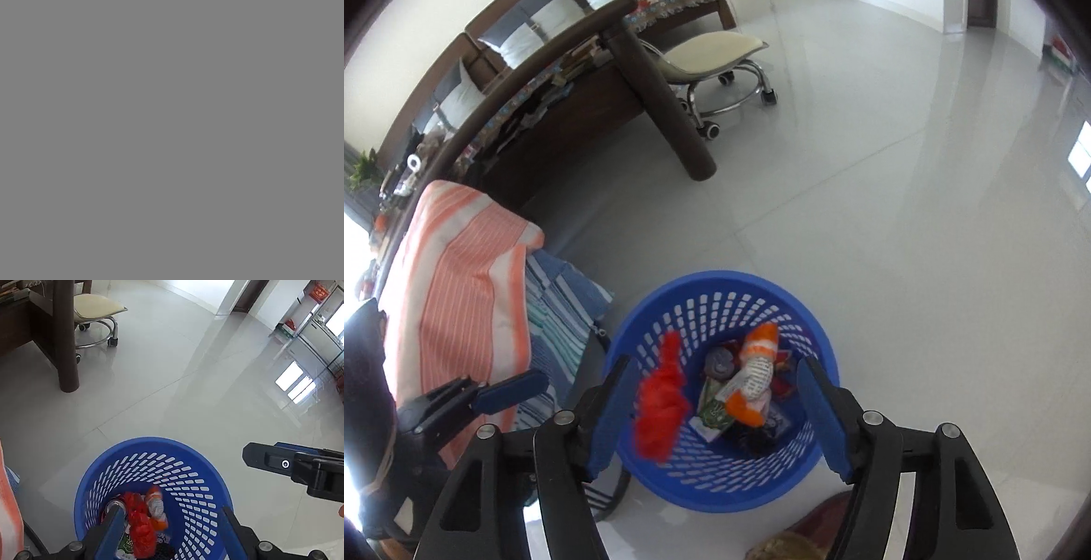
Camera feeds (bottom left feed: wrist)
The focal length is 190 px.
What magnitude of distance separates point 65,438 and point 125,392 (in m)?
0.28

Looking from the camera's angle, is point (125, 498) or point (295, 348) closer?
point (125, 498)

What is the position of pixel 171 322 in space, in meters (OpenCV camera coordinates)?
(0.001, -0.696, 1.227)

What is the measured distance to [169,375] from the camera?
83.6 centimetres

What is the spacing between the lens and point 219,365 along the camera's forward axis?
1.06m

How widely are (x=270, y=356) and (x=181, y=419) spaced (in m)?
1.43

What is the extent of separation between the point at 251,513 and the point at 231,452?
9.57 inches

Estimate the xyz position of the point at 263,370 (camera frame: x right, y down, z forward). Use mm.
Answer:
(684, -402, 1302)

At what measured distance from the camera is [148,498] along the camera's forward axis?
413 millimetres

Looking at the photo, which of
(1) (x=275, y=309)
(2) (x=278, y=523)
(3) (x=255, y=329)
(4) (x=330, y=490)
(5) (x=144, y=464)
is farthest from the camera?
(1) (x=275, y=309)

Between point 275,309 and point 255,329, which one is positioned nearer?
point 255,329

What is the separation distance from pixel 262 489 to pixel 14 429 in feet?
3.00

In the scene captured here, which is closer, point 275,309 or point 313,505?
point 313,505

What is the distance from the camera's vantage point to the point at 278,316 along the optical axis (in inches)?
91.57

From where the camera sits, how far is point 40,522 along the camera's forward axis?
346mm

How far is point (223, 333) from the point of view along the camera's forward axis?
1.45 m

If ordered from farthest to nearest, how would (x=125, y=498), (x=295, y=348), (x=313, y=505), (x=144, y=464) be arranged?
(x=295, y=348) → (x=313, y=505) → (x=125, y=498) → (x=144, y=464)

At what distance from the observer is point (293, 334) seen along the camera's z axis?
2.90 meters

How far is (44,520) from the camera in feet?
1.16

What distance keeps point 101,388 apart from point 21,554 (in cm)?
66.7

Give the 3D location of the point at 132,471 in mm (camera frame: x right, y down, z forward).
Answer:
(-80, 104, 369)

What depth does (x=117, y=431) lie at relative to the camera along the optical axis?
584mm

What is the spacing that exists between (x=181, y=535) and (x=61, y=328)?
2.088 feet
